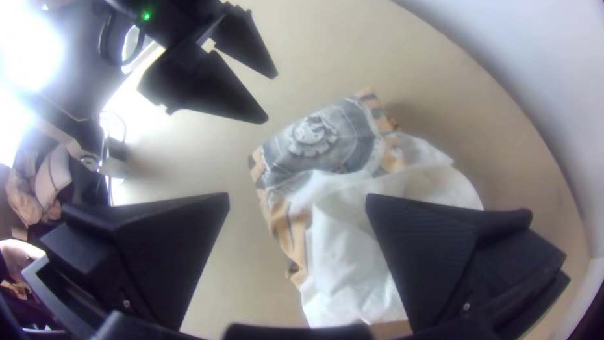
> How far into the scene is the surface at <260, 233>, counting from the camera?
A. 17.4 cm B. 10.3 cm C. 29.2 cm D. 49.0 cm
C
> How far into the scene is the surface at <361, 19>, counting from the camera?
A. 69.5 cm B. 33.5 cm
B
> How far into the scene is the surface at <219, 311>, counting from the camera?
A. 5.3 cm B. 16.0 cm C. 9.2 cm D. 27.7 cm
D
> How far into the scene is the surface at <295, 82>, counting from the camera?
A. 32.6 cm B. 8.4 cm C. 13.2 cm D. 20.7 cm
A
